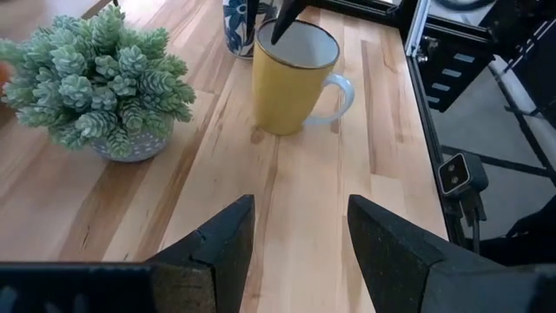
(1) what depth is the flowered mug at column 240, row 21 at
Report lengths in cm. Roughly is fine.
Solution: 41
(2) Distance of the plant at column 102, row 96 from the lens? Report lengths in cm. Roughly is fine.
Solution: 22
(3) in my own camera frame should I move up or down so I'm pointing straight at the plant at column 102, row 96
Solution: up
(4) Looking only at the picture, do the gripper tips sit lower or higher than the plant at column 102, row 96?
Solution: lower
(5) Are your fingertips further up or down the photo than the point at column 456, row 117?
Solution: down
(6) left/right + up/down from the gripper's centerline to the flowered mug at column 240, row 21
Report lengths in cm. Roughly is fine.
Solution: left 7, up 10
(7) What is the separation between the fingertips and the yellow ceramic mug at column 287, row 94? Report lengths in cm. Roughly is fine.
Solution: 23
